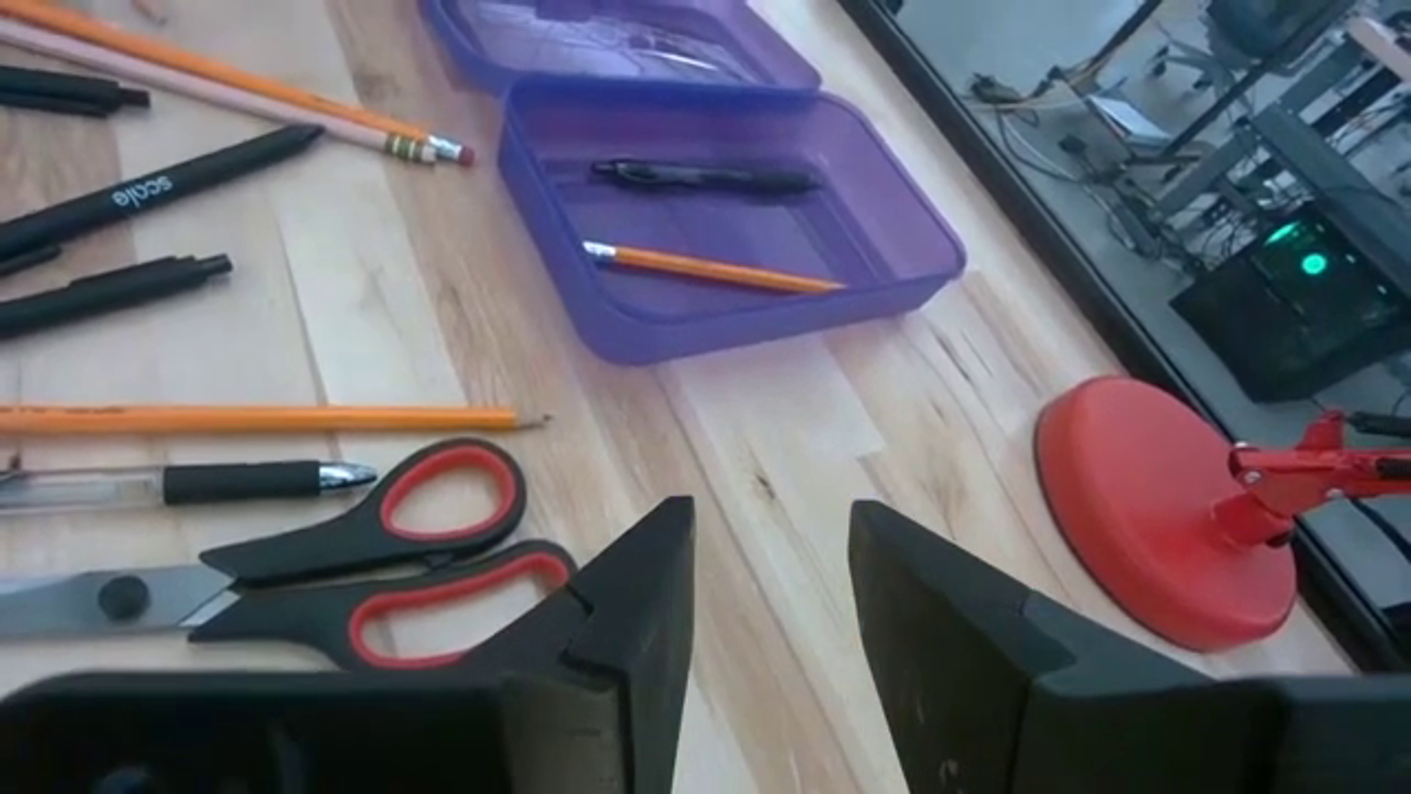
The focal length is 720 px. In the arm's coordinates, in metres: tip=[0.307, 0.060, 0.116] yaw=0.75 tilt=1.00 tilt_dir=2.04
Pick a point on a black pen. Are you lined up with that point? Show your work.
Black pen: pixel (95, 210)
Where the gripper would land if lowered vertically: (561, 698)
Gap right in the image ≈ -0.172 m
Gap up in the image ≈ 0.135 m
Image right, in the arm's axes = (cos(yaw), sin(yaw)) = (cos(0.75), sin(0.75)) = (0.732, 0.682)
Image up, in the arm's axes = (-sin(yaw), cos(yaw)) = (-0.682, 0.732)
Move = gap right * image right + gap up * image up = -0.172 * (0.732, 0.682) + 0.135 * (-0.682, 0.732) = (-0.218, -0.018) m
New position = tip + move = (0.307, 0.060) + (-0.218, -0.018) = (0.089, 0.042) m
Distance to move = sqrt((-0.218)^2 + (-0.018)^2) = 0.219 m
Lined up (within 0.02 m)? 0.219 >= 0.02, so no
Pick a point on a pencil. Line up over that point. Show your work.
Pencil: pixel (633, 256)
Where the gripper would land if lowered vertically: (561, 698)
Gap right in the image ≈ 0.010 m
Gap up in the image ≈ 0.185 m
Image right, in the arm's axes = (cos(yaw), sin(yaw)) = (cos(0.75), sin(0.75)) = (0.732, 0.682)
Image up, in the arm's axes = (-sin(yaw), cos(yaw)) = (-0.682, 0.732)
Move = gap right * image right + gap up * image up = 0.010 * (0.732, 0.682) + 0.185 * (-0.682, 0.732) = (-0.119, 0.142) m
New position = tip + move = (0.307, 0.060) + (-0.119, 0.142) = (0.188, 0.202) m
Distance to move = sqrt((-0.119)^2 + 0.142^2) = 0.185 m
Lined up to begin with (within 0.02 m)? 0.185 >= 0.02, so no
